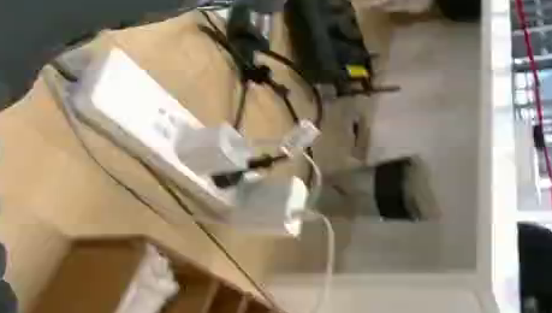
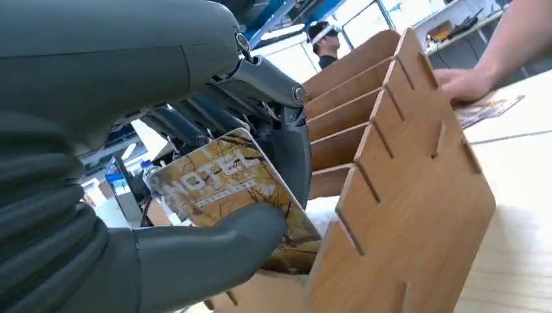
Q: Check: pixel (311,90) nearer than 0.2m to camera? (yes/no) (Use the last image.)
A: No
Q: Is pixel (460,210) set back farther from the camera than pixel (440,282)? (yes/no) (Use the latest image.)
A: Yes
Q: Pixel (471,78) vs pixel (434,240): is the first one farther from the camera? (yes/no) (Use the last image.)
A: Yes
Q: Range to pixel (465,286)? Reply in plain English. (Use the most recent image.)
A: Roughly 0.135m.
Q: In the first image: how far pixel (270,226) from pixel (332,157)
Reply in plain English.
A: Roughly 0.291m in a straight line.
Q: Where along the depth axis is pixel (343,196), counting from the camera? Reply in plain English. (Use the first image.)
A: Maybe 0.704m.
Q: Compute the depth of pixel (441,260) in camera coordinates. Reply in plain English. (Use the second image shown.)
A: About 0.132m.
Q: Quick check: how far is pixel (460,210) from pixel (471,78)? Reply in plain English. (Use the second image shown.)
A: About 0.294m.
